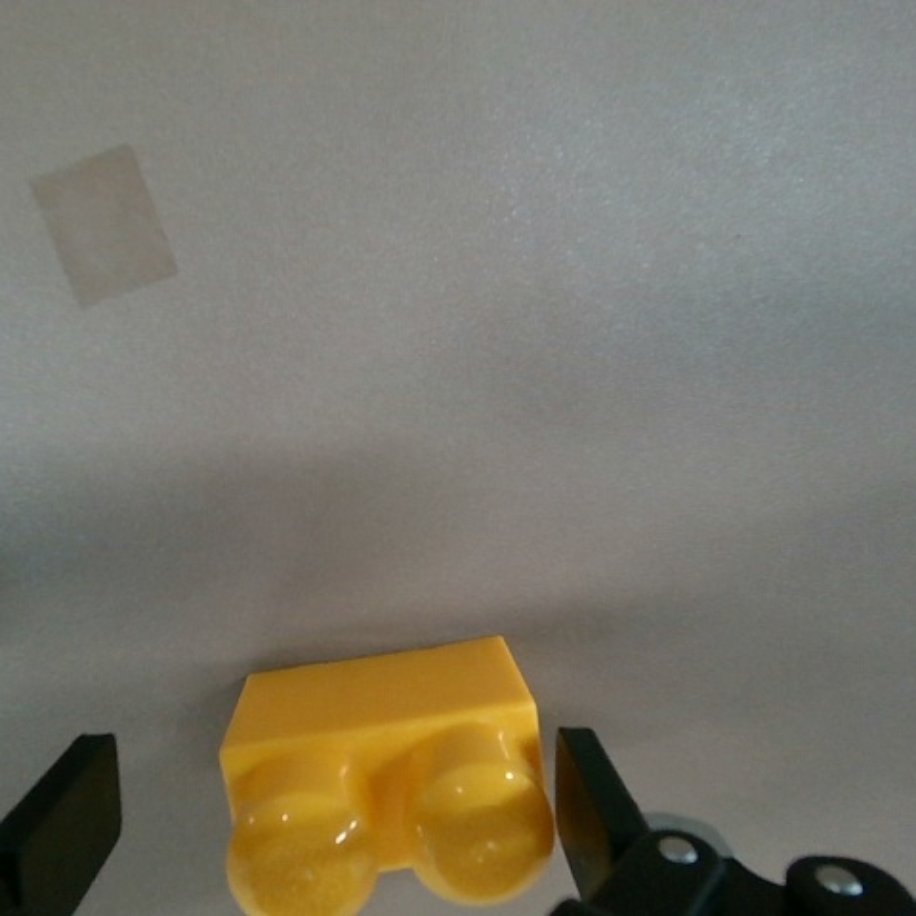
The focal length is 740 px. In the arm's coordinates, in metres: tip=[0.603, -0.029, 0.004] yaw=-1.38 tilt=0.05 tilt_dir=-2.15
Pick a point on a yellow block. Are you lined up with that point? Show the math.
Yellow block: pixel (384, 766)
Going straight down, the gripper lands at: (341, 745)
Gap right in the picture ~ 0.009 m
Gap up in the picture ~ 0.006 m (as if seen from straight overhead; perspective puts the point's pixel below the landing spot)
Picture right, in the arm's axes = (cos(yaw), sin(yaw)) = (cos(-1.38), sin(-1.38)) = (0.190, -0.982)
Picture up, in the arm's axes = (-sin(yaw), cos(yaw)) = (0.982, 0.190)
Move = gap right * picture right + gap up * picture up = 0.009 * (0.190, -0.982) + 0.006 * (0.982, 0.190) = (0.008, -0.008) m
New position = tip + move = (0.603, -0.029) + (0.008, -0.008) = (0.611, -0.037) m
Distance to move = sqrt(0.008**2 + (-0.008)**2) = 0.011 m
Lined up (within 0.02 m)? 0.011 < 0.02, so yes
